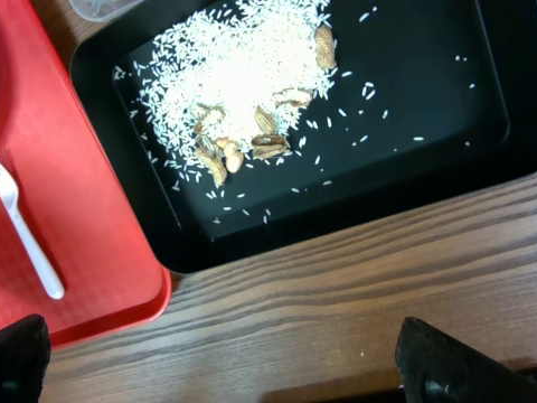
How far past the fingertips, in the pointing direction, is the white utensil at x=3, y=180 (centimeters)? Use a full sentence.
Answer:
The white utensil at x=3, y=180 lies ahead of the gripper tips, along the gripper axis, by 24.9 cm.
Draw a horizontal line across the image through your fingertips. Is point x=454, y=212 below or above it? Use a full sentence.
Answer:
Point x=454, y=212 appears above the fingertips in the image.
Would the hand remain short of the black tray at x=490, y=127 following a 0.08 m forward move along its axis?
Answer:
yes
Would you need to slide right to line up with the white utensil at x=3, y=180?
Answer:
no
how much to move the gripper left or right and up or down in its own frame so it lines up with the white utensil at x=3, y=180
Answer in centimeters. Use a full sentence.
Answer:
To line the gripper up with the white utensil at x=3, y=180 in its own frame, it should move 21.1 cm to the left and 5.5 cm down.
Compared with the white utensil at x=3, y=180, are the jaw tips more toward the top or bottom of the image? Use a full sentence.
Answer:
The jaw tips are nearer the bottom of the image than the white utensil at x=3, y=180.
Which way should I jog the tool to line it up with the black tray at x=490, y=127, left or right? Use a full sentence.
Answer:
To bring the tool in line with the black tray at x=490, y=127, nudge it right.
